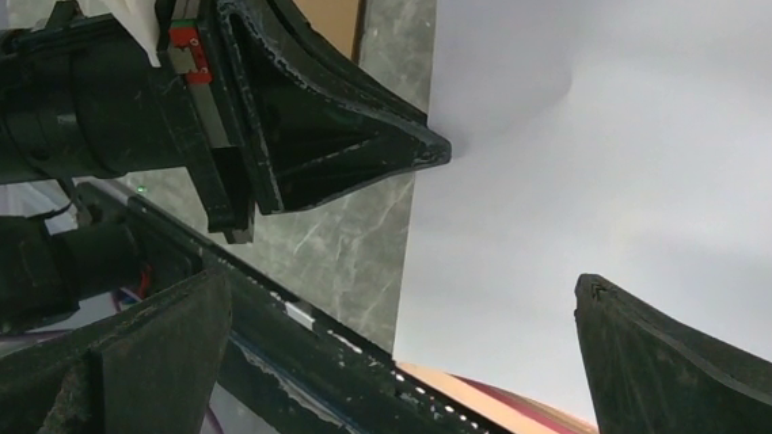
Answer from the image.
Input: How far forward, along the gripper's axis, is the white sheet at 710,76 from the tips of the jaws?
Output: 11.2 cm.
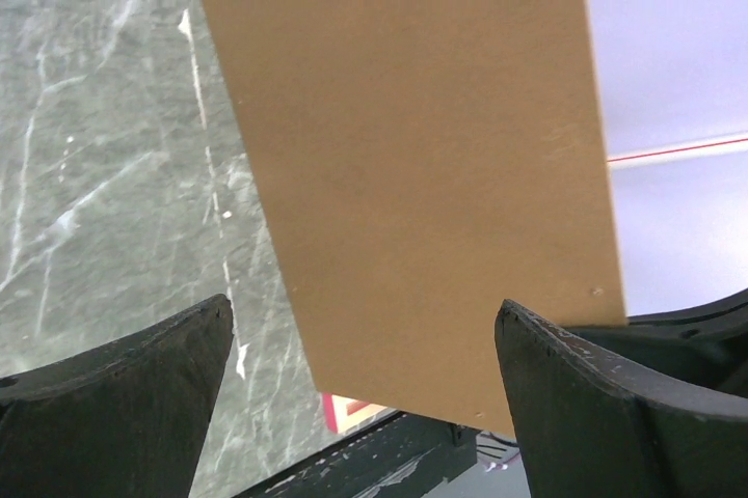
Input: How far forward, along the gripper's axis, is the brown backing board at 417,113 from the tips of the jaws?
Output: 17.3 cm.
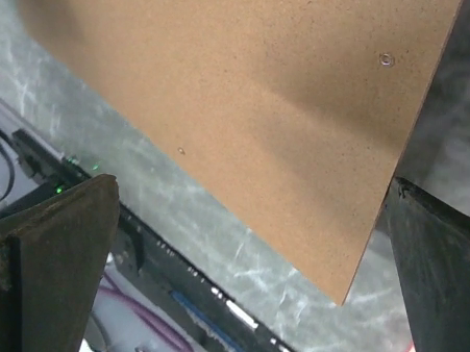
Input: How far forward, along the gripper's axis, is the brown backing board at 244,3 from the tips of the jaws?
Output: 5.2 cm.
